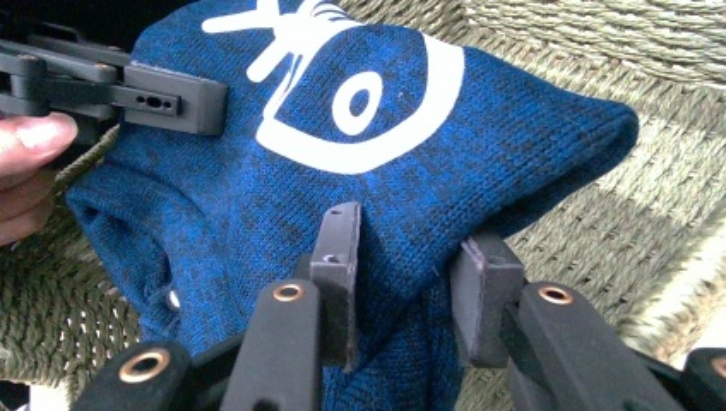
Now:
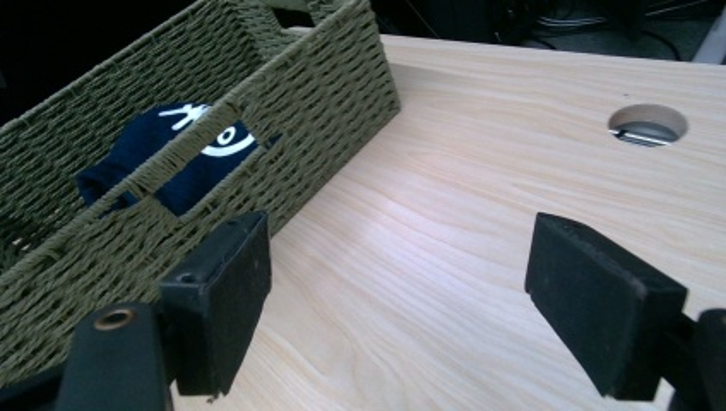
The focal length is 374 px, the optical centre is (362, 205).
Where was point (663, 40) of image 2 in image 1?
out of view
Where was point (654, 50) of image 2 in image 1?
out of view
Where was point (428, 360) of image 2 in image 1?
out of view
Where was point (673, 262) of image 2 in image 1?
out of view
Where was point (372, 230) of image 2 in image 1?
out of view
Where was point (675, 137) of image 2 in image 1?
out of view
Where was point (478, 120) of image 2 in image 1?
out of view
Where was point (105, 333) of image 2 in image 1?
on the gripper
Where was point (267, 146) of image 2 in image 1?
out of view
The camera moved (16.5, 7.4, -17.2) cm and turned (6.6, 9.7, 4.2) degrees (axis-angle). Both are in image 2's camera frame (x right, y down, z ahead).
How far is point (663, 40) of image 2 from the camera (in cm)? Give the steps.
Match in image 1: out of view, so can't triangulate
Estimated depth ~ 126.9 cm
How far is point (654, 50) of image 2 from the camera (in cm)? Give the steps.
Match in image 1: out of view, so can't triangulate
Estimated depth ~ 125.4 cm
